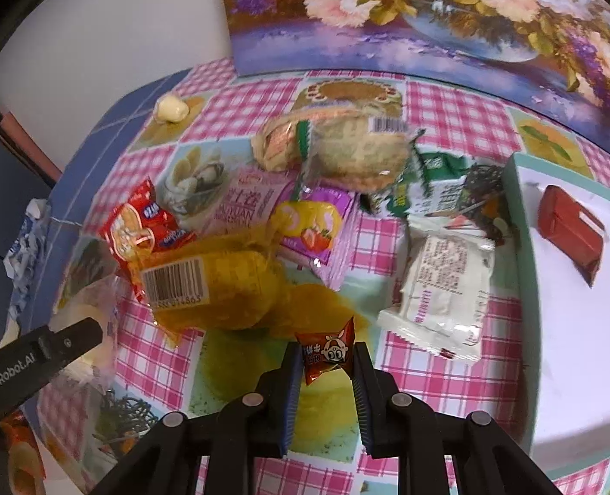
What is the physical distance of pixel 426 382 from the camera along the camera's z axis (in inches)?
4.91

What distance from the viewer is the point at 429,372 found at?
12.7cm

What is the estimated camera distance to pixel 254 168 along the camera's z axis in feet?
0.586

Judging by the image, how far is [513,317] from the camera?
128 millimetres

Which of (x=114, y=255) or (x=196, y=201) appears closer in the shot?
(x=114, y=255)

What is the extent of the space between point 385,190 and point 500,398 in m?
0.146

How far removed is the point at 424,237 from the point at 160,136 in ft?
1.110

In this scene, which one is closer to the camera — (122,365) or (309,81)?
(122,365)

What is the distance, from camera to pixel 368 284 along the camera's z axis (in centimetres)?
15.8

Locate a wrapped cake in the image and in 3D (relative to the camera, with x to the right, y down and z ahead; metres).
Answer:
(345, 149), at (0.021, -0.053, 0.135)

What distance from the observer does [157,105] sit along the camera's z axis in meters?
0.271

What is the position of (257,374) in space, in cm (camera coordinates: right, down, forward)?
(-3.0, 7.7, 14.6)

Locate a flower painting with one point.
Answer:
(426, 24)

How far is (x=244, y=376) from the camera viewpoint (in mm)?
147

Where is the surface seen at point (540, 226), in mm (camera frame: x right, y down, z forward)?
(172, -22, 138)

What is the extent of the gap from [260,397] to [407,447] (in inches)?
1.82

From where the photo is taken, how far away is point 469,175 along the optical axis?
0.181 meters

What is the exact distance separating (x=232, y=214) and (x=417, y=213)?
12.3cm

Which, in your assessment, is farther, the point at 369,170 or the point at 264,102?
the point at 264,102

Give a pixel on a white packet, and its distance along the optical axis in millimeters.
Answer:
(444,287), 130 millimeters

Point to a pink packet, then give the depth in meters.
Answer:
[250,201], 0.160 meters

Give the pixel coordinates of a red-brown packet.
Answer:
(571, 231)

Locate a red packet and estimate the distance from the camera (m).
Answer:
(140, 231), 0.175 m
